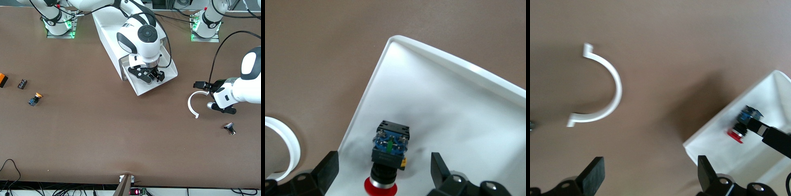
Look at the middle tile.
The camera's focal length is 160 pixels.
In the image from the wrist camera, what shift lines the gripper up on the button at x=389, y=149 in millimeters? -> The in-plane displacement between the gripper axis and the button at x=389, y=149 amounts to 3 mm right and 7 mm up.
